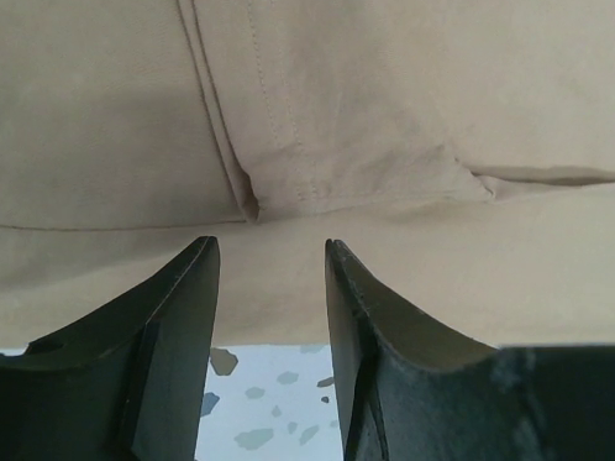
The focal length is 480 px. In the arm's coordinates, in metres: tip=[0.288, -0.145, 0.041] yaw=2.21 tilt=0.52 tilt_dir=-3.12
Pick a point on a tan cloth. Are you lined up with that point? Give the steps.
Tan cloth: pixel (153, 58)
Going straight down, the gripper lands at: (246, 202)
Gap right in the image ≈ -0.026 m
Gap up in the image ≈ 0.053 m
Image right, in the arm's axes = (cos(yaw), sin(yaw)) = (cos(2.21), sin(2.21)) = (-0.597, 0.803)
Image up, in the arm's axes = (-sin(yaw), cos(yaw)) = (-0.803, -0.597)
Move = gap right * image right + gap up * image up = -0.026 * (-0.597, 0.803) + 0.053 * (-0.803, -0.597) = (-0.027, -0.053) m
Target = tip + move = (0.288, -0.145) + (-0.027, -0.053) = (0.261, -0.198) m
Distance to move = sqrt((-0.027)^2 + (-0.053)^2) = 0.059 m
Lined up (within 0.02 m)? 0.059 >= 0.02, so no
